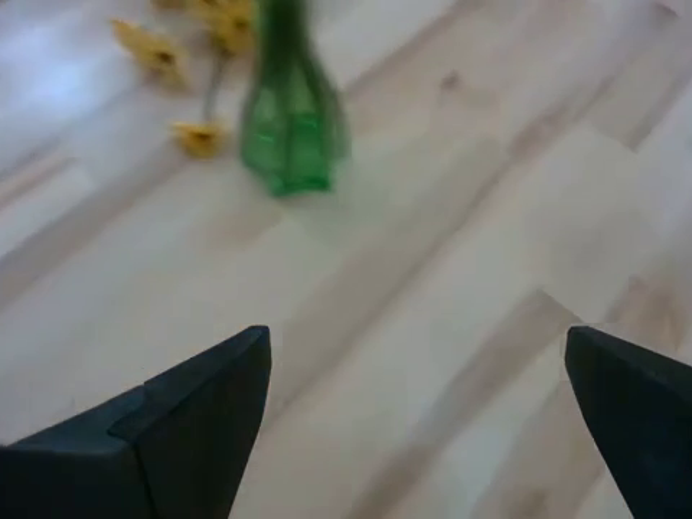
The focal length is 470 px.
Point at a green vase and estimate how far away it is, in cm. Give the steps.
Location: (291, 121)
Edges: (247, 98), (338, 98)
Size in the image = 338 - 247 = 91 px
Actual size ≈ 4.7 cm
Distance from the camera = focal length * actual size / size in the image = 470 * 4.7 / 91 = 24.3 cm
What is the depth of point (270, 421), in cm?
22.9
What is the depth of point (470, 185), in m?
0.294
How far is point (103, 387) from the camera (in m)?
0.228
